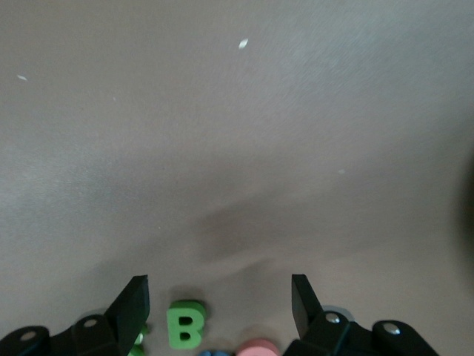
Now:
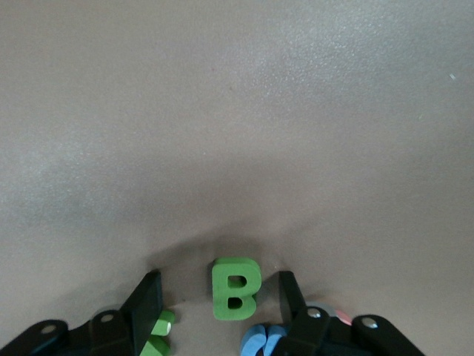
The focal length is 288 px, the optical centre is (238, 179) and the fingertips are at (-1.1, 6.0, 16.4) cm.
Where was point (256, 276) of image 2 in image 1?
[200, 317]
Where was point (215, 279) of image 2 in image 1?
[169, 318]
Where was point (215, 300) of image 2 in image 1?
[169, 334]
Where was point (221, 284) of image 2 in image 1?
[173, 323]
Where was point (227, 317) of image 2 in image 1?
[180, 346]
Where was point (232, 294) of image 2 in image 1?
[182, 330]
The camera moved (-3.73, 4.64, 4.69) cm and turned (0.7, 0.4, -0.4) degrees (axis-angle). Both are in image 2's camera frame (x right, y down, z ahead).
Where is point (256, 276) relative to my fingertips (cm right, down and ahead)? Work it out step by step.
Same point in image 1: (200, 317)
Lens distortion: small
Without the rotation = (200, 317) rotated by (-0.7, -0.4, 0.4) degrees = (197, 321)
Disparity in x = 197 - 256 = -59 px
Pixels from centre = 197 - 238 = -41 px
Depth = (focal length * move right - pixels from centre * move ahead) / disparity = (288 * (-3.73) - (-41) * 4.69) / (-59) = (-1074.24 - (-192.29)) / (-59) = -881.95 / (-59) = 14.9 cm
Right of the camera = (x - centre x) * depth / focal length = (256 - 238) * 14.9 / 288 = 0.9 cm
Down from the camera = (y - centre y) * depth / focal length = (276 - 179) * 14.9 / 288 = 5.0 cm
Offset = (right, down, depth) - fingertips = (0.9, 5.0, 14.9) - (-1.1, 6.0, 16.4) = (2.0, -1.0, -1.5) cm
Would closing now pinch that exact spot? maybe
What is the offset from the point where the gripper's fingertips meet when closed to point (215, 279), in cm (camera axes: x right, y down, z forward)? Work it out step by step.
Same point in image 1: (169, 318)
Lens distortion: small
Without the rotation = (169, 318) rotated by (-0.7, -0.4, 0.4) degrees = (165, 322)
Disparity in x = 165 - 215 = -50 px
Pixels from centre = 165 - 238 = -73 px
Depth = (focal length * move right - pixels from centre * move ahead) / disparity = (288 * (-3.73) - (-73) * 4.69) / (-50) = (-1074.24 - (-342.37)) / (-50) = -731.87 / (-50) = 14.6 cm
Right of the camera = (x - centre x) * depth / focal length = (215 - 238) * 14.6 / 288 = -1.2 cm
Down from the camera = (y - centre y) * depth / focal length = (279 - 179) * 14.6 / 288 = 5.1 cm
Offset = (right, down, depth) - fingertips = (-1.2, 5.1, 14.6) - (-1.1, 6.0, 16.4) = (-0.1, -0.9, -1.8) cm
Would closing now pinch that exact spot? maybe
